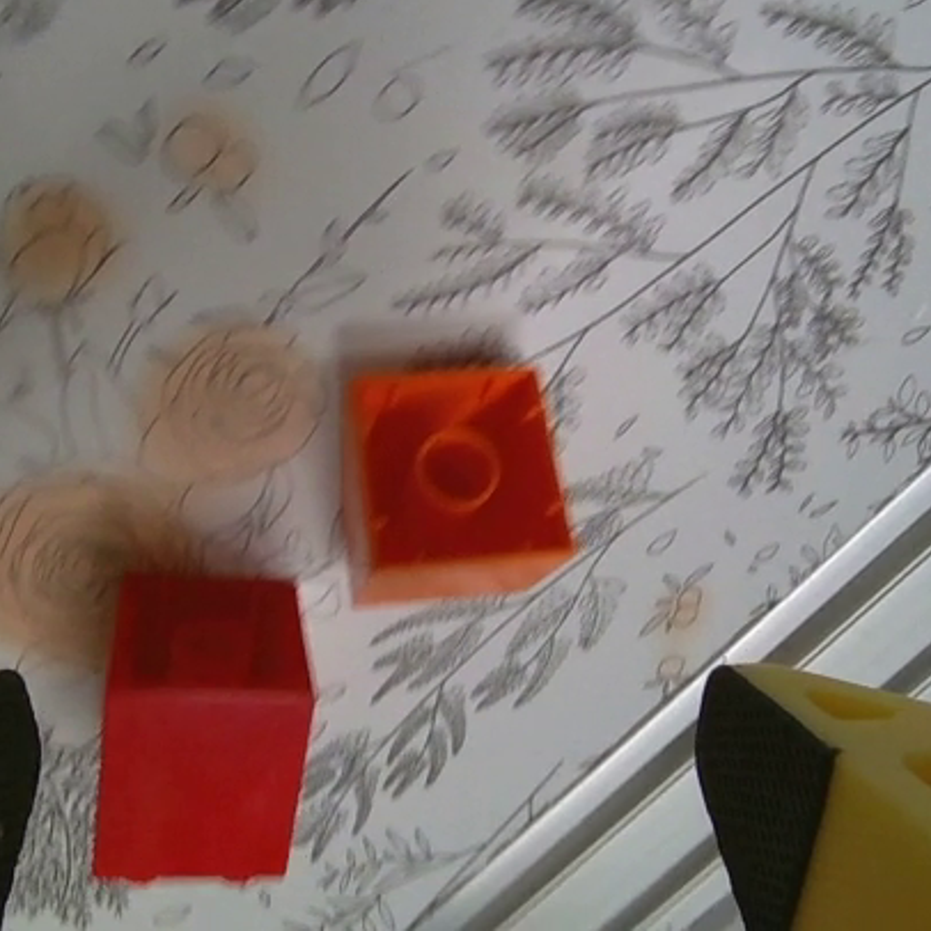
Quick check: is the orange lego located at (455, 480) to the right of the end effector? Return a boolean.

True

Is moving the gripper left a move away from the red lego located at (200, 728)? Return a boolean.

False

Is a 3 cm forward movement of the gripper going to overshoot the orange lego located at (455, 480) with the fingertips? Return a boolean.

False

